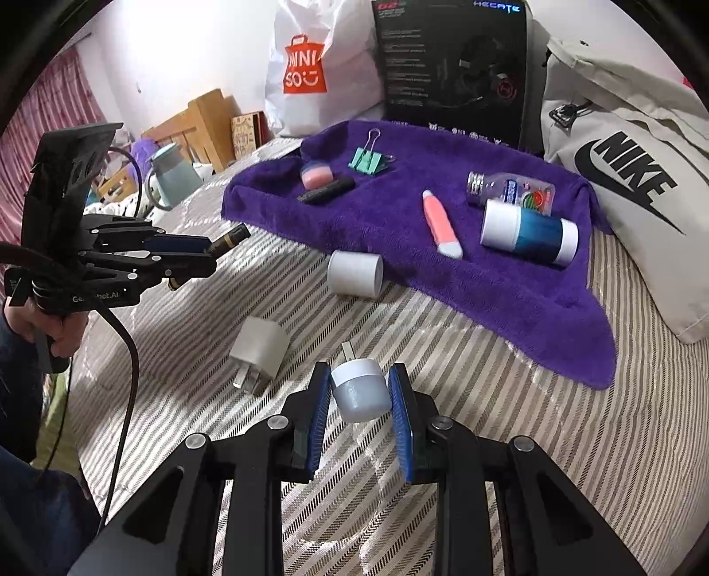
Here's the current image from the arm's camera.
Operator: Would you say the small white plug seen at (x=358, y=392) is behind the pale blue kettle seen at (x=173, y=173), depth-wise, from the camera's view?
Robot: No
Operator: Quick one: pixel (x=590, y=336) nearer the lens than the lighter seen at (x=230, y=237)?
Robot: Yes
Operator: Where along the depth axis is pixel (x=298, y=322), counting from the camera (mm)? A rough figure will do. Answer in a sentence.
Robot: The estimated depth of pixel (x=298, y=322) from the camera is 185mm.
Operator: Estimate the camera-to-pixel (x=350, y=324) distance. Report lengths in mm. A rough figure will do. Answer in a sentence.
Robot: From the lens, pixel (x=350, y=324) is about 178mm away.
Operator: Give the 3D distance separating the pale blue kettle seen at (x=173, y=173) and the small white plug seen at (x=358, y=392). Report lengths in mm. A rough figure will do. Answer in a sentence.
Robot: A straight line from the pale blue kettle seen at (x=173, y=173) to the small white plug seen at (x=358, y=392) would be 740mm long.
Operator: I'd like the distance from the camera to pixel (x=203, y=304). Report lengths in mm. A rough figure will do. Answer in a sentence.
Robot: In camera coordinates, pixel (x=203, y=304) has a depth of 212mm.
